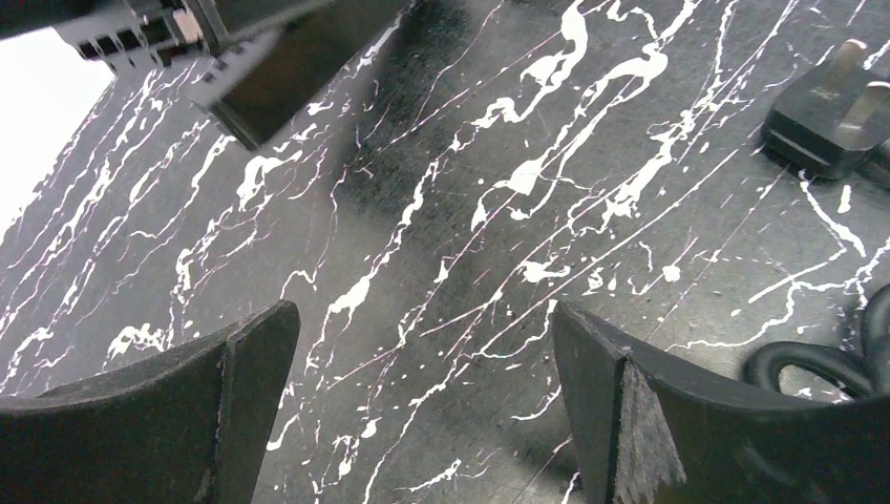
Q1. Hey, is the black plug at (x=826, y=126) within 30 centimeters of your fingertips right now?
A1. yes

